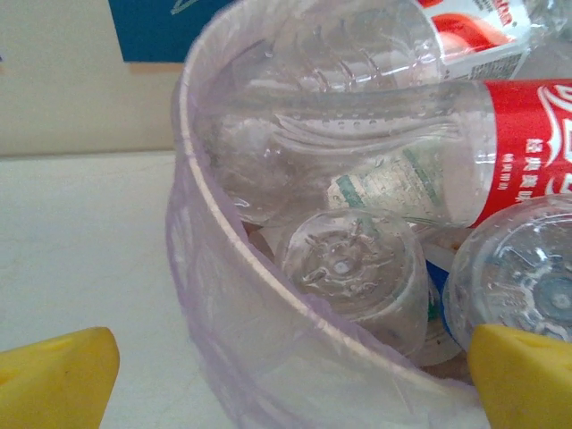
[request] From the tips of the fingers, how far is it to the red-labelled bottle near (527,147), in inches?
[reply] 4 in
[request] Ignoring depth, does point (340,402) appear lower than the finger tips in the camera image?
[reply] yes
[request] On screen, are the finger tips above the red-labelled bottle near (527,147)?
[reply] no
